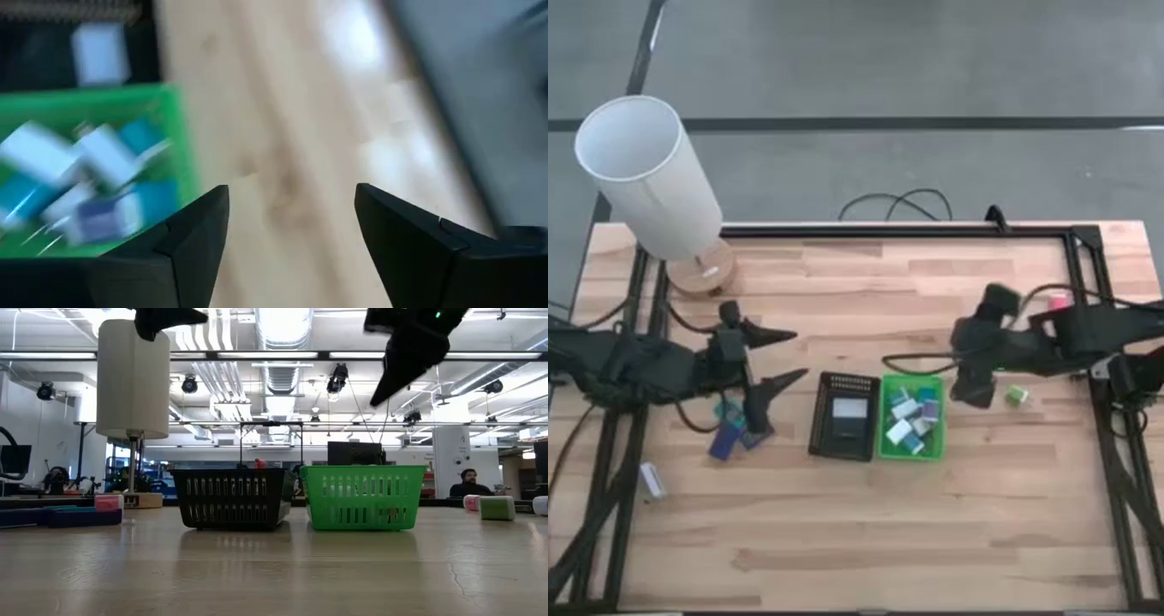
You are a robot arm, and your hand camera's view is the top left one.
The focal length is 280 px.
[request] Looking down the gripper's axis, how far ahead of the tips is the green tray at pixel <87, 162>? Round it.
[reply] It's 4 in.
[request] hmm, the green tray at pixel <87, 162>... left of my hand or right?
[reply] Hmm, left.
